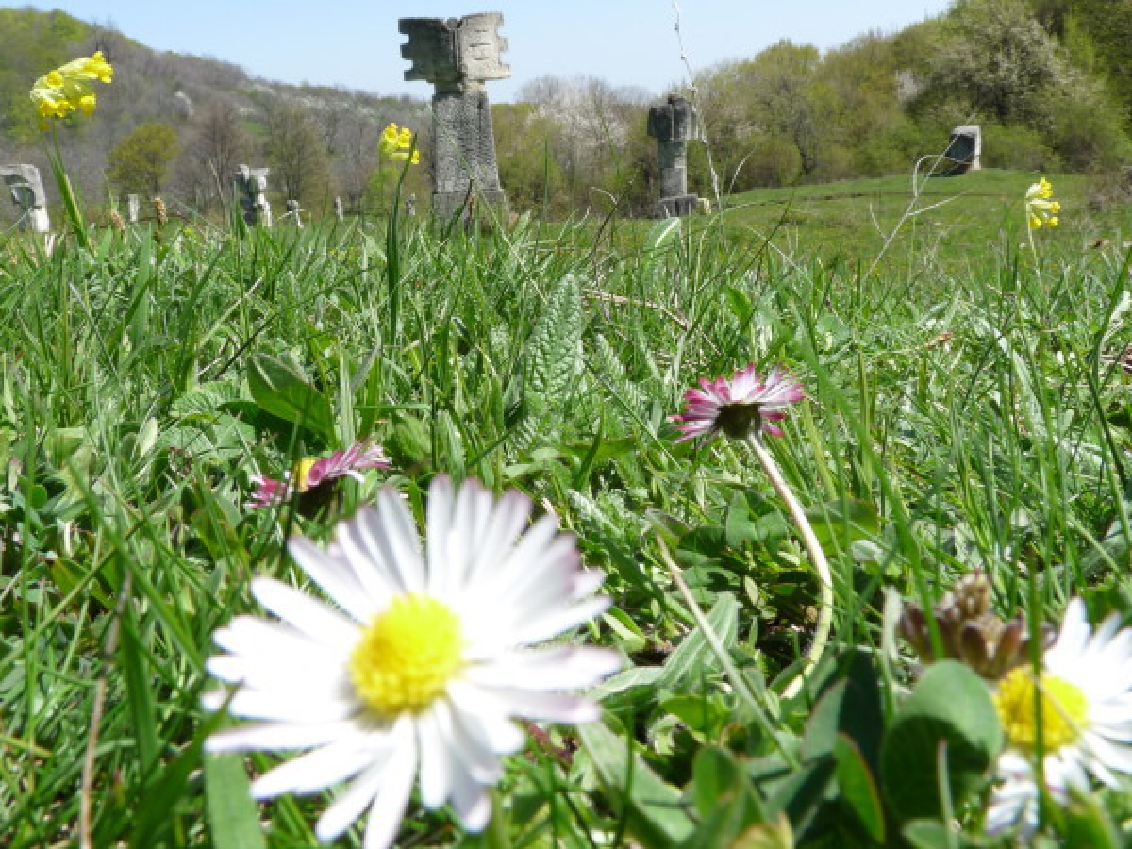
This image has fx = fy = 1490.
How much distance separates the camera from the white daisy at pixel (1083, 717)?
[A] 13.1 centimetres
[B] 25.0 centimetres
A
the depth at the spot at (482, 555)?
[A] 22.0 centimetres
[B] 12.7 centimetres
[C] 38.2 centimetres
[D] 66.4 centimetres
B
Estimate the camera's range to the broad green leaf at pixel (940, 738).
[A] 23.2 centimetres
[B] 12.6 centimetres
B
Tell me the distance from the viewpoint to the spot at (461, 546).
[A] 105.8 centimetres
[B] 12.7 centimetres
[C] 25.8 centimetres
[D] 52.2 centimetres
B
